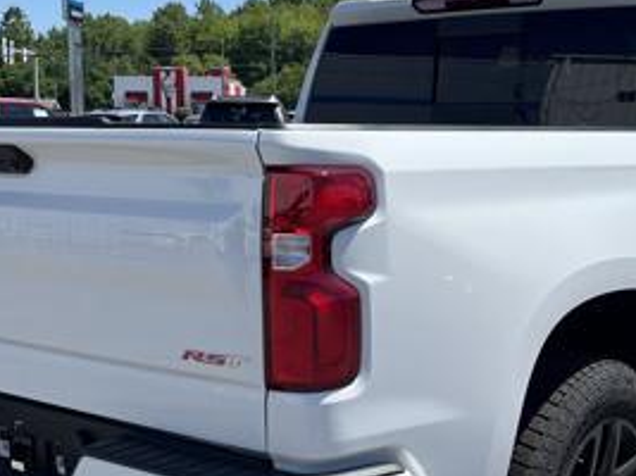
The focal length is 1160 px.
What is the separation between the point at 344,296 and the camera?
2.41 m

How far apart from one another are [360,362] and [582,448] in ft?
3.11

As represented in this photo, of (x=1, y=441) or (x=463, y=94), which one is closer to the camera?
(x=1, y=441)

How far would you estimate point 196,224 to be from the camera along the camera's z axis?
8.31ft

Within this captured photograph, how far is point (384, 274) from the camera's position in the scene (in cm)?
246

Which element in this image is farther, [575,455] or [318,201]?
[575,455]

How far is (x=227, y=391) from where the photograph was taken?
8.23 ft

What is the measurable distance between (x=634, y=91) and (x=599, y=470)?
1489mm

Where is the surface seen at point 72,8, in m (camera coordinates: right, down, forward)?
(-3.95, -3.71, 19.35)

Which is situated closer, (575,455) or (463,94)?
(575,455)

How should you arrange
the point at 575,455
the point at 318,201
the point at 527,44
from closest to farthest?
the point at 318,201 → the point at 575,455 → the point at 527,44

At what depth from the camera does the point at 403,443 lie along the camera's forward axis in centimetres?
253

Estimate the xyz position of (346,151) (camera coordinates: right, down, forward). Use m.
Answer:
(0.06, -0.18, 2.41)

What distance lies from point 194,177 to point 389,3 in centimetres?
235

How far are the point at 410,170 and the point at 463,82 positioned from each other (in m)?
2.02

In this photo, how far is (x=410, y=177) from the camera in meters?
2.51

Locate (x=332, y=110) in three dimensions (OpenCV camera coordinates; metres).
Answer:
(0.06, -0.52, 4.81)

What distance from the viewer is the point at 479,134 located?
108 inches

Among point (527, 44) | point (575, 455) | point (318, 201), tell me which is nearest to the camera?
point (318, 201)

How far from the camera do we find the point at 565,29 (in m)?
4.22

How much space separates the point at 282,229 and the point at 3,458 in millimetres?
1161

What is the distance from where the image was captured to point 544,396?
10.0 ft

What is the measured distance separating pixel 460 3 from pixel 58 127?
199 centimetres
